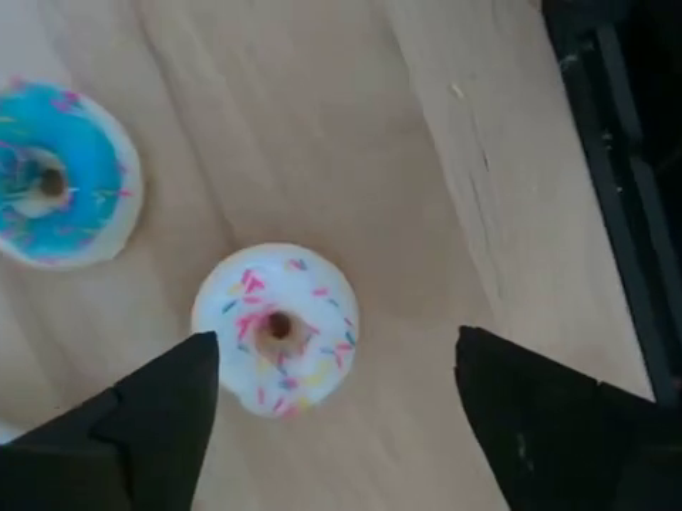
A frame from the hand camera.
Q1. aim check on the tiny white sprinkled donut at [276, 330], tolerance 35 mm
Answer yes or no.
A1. Yes.

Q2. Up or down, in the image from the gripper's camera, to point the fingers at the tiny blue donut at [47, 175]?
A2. up

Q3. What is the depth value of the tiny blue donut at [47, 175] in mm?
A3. 128

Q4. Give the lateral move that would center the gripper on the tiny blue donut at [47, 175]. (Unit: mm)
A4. 79 to the left

